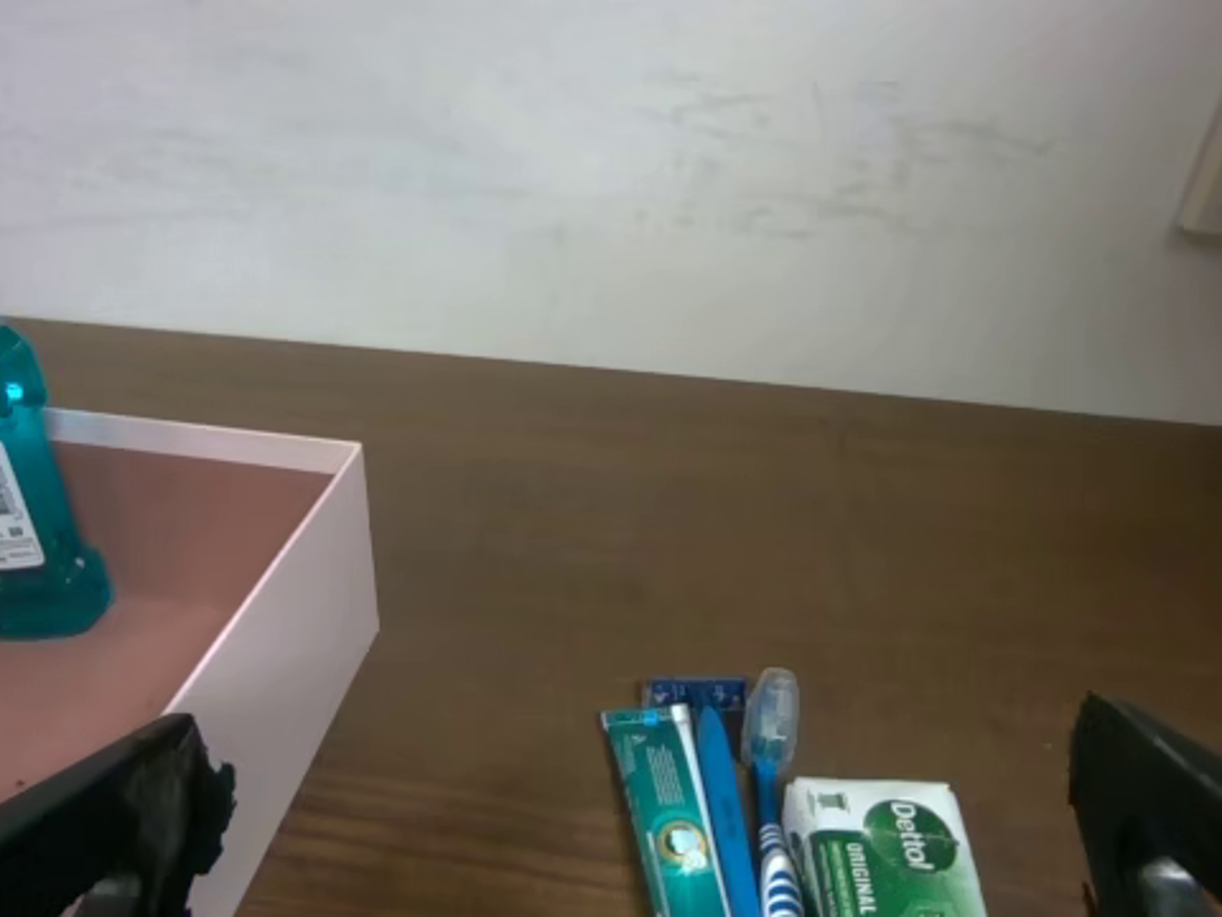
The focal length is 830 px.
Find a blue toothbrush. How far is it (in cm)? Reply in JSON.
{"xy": [775, 701], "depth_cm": 30.6}
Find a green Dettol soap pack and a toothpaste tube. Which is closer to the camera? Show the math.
Green Dettol soap pack: pixel (877, 829), depth: about 25.1 cm
Toothpaste tube: pixel (650, 734), depth: about 30.5 cm
Depths: 25.1 < 30.5
Closer: green Dettol soap pack
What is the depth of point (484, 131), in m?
0.562
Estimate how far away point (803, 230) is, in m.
0.581
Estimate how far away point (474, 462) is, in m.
0.498
